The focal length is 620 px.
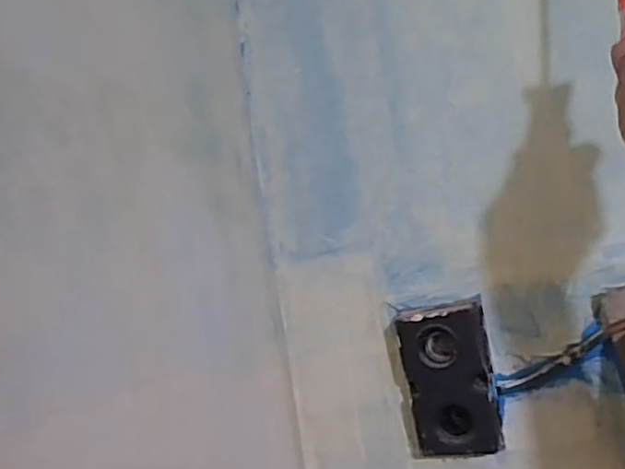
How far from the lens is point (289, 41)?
670mm

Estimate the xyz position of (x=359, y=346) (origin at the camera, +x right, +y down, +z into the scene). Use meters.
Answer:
(0.049, 0.116, 0.628)

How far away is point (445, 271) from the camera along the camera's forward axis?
59.9cm

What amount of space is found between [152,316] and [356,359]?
0.810 ft

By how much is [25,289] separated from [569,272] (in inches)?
17.56

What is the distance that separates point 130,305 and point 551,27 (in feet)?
1.45

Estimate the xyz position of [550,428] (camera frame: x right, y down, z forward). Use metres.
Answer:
(0.217, 0.177, 0.556)

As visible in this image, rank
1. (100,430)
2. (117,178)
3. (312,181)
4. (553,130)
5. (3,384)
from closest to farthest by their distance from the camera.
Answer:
1. (3,384)
2. (100,430)
3. (117,178)
4. (553,130)
5. (312,181)

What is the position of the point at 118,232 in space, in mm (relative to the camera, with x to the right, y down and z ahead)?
(-141, -1, 446)

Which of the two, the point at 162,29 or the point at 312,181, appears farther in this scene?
the point at 312,181

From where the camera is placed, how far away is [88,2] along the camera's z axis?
0.47 metres

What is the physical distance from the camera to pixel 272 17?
0.68 metres

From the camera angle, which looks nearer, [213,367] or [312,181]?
[213,367]

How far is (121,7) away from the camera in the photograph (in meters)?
0.50

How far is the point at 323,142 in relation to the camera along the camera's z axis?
0.66 m

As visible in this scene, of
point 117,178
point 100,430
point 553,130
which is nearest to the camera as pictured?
point 100,430

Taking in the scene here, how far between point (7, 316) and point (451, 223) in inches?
15.88

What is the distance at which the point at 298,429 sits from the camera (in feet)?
2.10

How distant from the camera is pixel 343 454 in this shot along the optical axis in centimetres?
63.2

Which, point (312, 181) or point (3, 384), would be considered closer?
point (3, 384)

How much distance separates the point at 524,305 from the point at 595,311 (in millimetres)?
58

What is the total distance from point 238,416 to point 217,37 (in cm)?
38.5

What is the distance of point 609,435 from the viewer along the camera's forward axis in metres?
0.54
